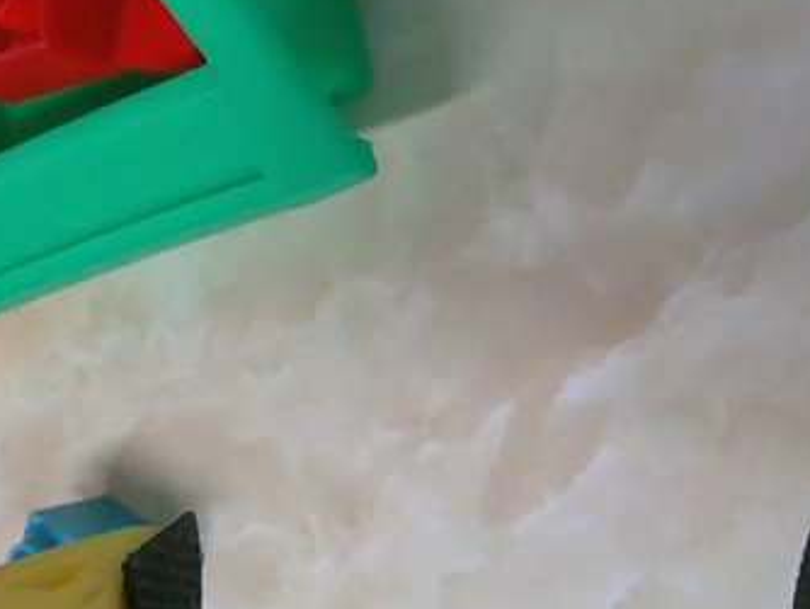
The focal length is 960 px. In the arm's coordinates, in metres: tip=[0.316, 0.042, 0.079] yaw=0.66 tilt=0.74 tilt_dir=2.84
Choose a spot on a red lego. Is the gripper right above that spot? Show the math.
Red lego: pixel (40, 8)
Going straight down, the gripper lands at: (690, 481)
Error right in the picture ≈ -0.096 m
Error up in the picture ≈ 0.079 m
Picture right, in the arm's axes = (cos(yaw), sin(yaw)) = (cos(0.66), sin(0.66)) = (0.790, 0.613)
Picture up, in the arm's axes = (-sin(yaw), cos(yaw)) = (-0.613, 0.790)
Move = error right · picture right + error up · picture up = -0.096 · (0.790, 0.613) + 0.079 · (-0.613, 0.790) = (-0.124, 0.004) m
New position = tip + move = (0.316, 0.042) + (-0.124, 0.004) = (0.192, 0.046) m
Length of the move = √((-0.124)² + 0.004²) = 0.124 m
Lined up (within 0.02 m)? 0.124 ≥ 0.02, so no
